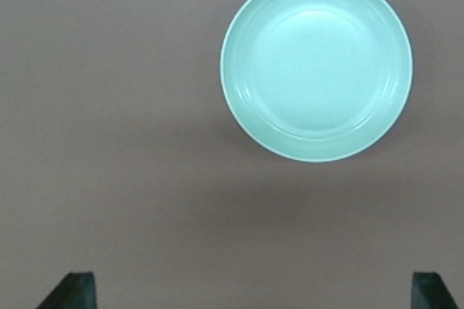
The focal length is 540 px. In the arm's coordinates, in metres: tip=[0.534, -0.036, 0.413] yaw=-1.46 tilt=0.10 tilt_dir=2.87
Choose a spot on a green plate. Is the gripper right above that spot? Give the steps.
Green plate: pixel (316, 62)
Spot straight below the gripper: (293, 71)
Error right in the picture: about 0.026 m
Error up in the picture: about 0.008 m
Picture right, in the arm's axes = (cos(yaw), sin(yaw)) = (cos(-1.46), sin(-1.46)) = (0.111, -0.994)
Picture up, in the arm's axes = (-sin(yaw), cos(yaw)) = (0.994, 0.111)
Move = error right * picture right + error up * picture up = 0.026 * (0.111, -0.994) + 0.008 * (0.994, 0.111) = (0.011, -0.025) m
New position = tip + move = (0.534, -0.036) + (0.011, -0.025) = (0.545, -0.061) m
Distance to move = sqrt(0.011^2 + (-0.025)^2) = 0.027 m
Lined up (within 0.02 m)? 0.027 >= 0.02, so no
